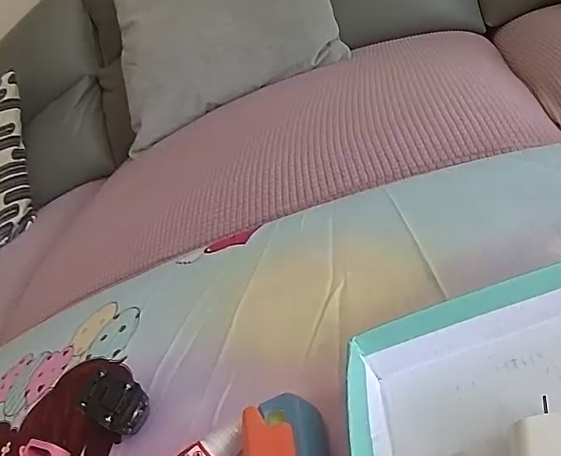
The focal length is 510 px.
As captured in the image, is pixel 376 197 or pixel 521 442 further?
pixel 376 197

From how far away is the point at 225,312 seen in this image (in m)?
0.34

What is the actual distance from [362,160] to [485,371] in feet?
0.95

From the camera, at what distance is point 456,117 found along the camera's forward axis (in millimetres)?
463

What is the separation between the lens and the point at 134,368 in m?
0.35

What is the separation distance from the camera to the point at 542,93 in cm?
51.5

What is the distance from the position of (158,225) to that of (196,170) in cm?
10.0

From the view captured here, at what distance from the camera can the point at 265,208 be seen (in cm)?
47.8

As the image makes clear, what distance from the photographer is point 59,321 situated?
0.50m

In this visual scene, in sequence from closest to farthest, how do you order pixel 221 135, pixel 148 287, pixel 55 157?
pixel 148 287 < pixel 221 135 < pixel 55 157

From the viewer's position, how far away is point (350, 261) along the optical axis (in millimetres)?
320

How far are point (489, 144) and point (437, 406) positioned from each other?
28.8 centimetres

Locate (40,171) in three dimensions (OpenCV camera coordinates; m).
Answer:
(-0.564, -0.169, 1.103)

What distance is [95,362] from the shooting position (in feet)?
1.26

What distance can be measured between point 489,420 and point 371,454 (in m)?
0.05

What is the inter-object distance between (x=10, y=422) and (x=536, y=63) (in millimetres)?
698

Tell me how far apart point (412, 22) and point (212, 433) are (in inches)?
31.02

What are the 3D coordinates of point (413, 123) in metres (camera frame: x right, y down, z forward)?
(0.122, -0.106, 0.484)

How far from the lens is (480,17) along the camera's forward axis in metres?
0.84

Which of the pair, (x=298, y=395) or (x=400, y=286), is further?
(x=400, y=286)

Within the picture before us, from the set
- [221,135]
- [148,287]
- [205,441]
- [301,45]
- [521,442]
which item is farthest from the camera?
[301,45]

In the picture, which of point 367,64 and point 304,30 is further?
point 304,30

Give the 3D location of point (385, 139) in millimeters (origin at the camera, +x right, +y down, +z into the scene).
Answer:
(95, -87, 480)
